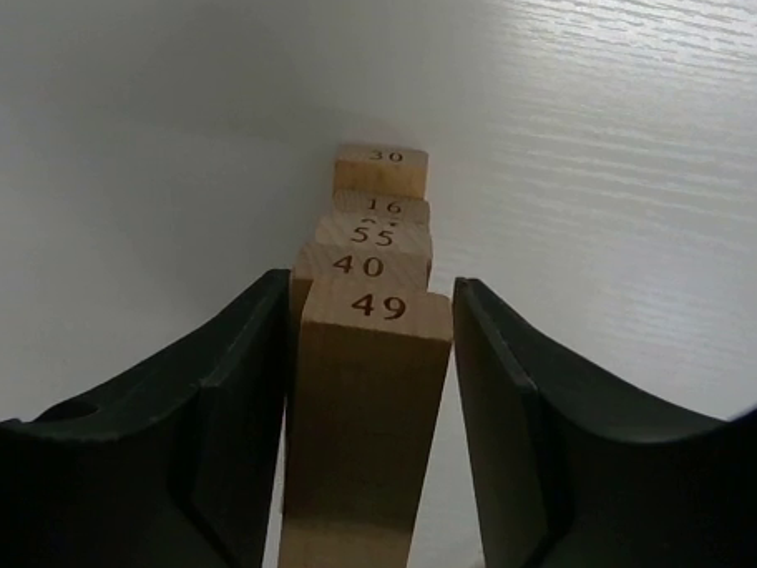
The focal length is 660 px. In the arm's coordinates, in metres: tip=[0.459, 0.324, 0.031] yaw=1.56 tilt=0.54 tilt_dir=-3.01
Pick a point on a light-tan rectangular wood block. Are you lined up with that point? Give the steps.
Light-tan rectangular wood block: pixel (371, 168)
Going straight down, the gripper lands at: (368, 287)
Offset right in the image: about -0.001 m
Offset up in the image: about 0.020 m
Image right, in the arm's axes = (cos(yaw), sin(yaw)) = (cos(1.56), sin(1.56)) = (0.011, 1.000)
Image up, in the arm's axes = (-sin(yaw), cos(yaw)) = (-1.000, 0.011)
Move = offset right * image right + offset up * image up = -0.001 * (0.011, 1.000) + 0.020 * (-1.000, 0.011) = (-0.020, -0.001) m
Goal = tip + move = (0.459, 0.324) + (-0.020, -0.001) = (0.439, 0.323) m
Length of the move = sqrt((-0.020)^2 + (-0.001)^2) = 0.02002 m
Lined up (within 0.02 m)? 0.02002 >= 0.02, so no
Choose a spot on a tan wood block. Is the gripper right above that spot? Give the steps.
Tan wood block: pixel (374, 341)
Going straight down, the gripper lands at: (368, 287)
Offset right in the image: about 0.006 m
Offset up in the image: about 0.014 m (measured in the arm's xy plane; from this camera angle, the point appears below the landing spot)
Image right, in the arm's axes = (cos(yaw), sin(yaw)) = (cos(1.56), sin(1.56)) = (0.011, 1.000)
Image up, in the arm's axes = (-sin(yaw), cos(yaw)) = (-1.000, 0.011)
Move = offset right * image right + offset up * image up = 0.006 * (0.011, 1.000) + 0.014 * (-1.000, 0.011) = (-0.014, 0.006) m
Goal = tip + move = (0.459, 0.324) + (-0.014, 0.006) = (0.445, 0.330) m
Length of the move = sqrt((-0.014)^2 + 0.006^2) = 0.015 m
Lined up (within 0.02 m)? 0.015 < 0.02, so yes
